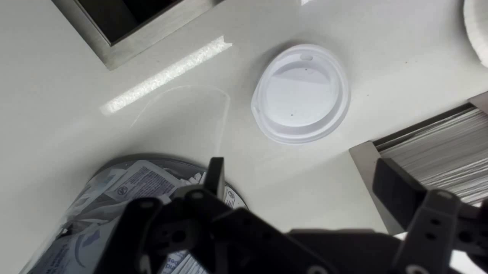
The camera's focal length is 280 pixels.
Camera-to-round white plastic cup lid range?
About 26.5 cm
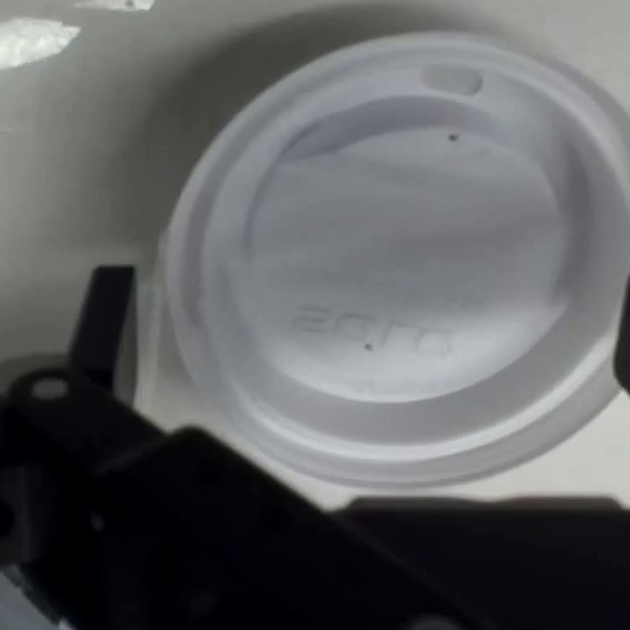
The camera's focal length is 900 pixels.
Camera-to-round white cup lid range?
About 16.4 cm
